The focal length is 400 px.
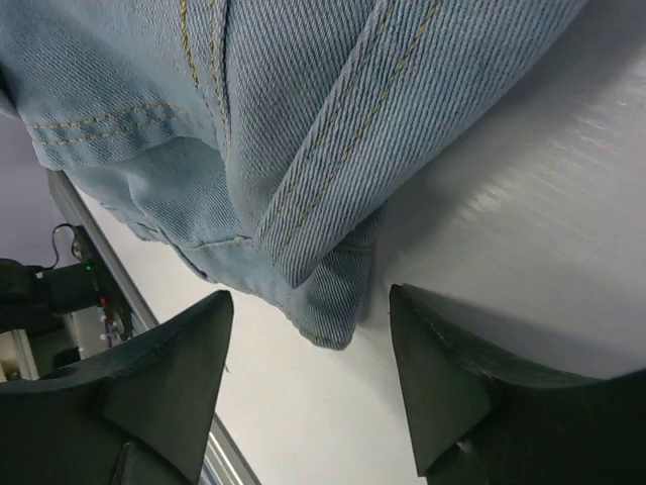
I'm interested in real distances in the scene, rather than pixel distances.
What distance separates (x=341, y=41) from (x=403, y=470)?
0.519 ft

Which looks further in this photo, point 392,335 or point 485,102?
point 392,335

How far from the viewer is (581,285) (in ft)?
0.319

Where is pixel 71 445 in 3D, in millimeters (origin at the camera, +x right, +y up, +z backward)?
(-36, -30, -57)

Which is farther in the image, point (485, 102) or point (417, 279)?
point (417, 279)

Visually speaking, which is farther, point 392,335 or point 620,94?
point 392,335

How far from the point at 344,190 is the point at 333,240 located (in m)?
0.016

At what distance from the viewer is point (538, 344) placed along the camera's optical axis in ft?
0.355

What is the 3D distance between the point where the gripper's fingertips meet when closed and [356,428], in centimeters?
7.3

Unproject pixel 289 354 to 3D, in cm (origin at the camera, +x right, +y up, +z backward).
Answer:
(-1.6, -5.8, -19.8)

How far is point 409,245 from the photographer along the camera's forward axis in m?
0.131

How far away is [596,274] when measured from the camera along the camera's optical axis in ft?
0.310

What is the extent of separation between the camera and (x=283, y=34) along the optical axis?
84 millimetres

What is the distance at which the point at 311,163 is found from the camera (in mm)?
94

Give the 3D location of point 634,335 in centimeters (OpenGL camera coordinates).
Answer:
(7.4, -2.3, -9.2)

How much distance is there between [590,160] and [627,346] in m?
0.045

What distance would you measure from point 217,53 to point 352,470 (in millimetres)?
183

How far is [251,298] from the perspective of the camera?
0.212m

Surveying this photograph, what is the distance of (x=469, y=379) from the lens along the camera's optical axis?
68 millimetres

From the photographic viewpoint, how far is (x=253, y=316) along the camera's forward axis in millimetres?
214

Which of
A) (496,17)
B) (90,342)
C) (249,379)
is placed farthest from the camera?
(90,342)

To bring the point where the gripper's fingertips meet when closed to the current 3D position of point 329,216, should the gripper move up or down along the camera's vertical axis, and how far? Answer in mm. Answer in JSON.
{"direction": "up", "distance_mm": 25}

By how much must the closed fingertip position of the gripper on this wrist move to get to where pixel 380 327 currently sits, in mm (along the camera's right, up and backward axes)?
(27, -15, 0)

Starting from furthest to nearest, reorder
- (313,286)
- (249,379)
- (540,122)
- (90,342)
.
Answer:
(90,342)
(249,379)
(313,286)
(540,122)

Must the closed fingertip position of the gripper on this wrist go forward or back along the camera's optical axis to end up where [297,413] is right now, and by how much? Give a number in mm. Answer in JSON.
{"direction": "forward", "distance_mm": 57}

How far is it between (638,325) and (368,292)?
8.1 centimetres

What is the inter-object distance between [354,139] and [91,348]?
1.924ft
